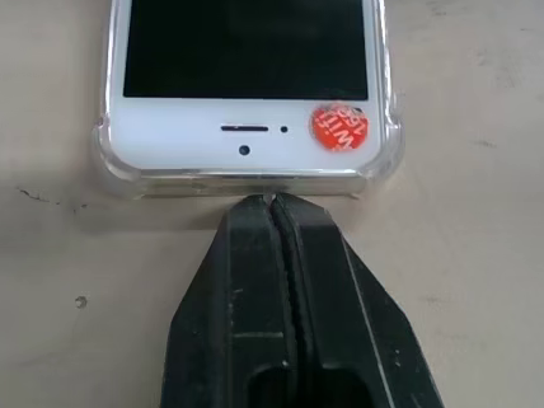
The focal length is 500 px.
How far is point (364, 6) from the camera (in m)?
0.109
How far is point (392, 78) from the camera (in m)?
0.111
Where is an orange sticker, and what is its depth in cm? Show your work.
Position in the image: (340, 127)
Edges: (312, 128), (367, 128)
Apparent span = 367 − 312 = 55 px
Actual span ≈ 1.1 cm
Depth = focal length × actual span ÷ apparent span = 500 × 1.1 ÷ 55 = 10.0 cm
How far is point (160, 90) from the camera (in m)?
0.103
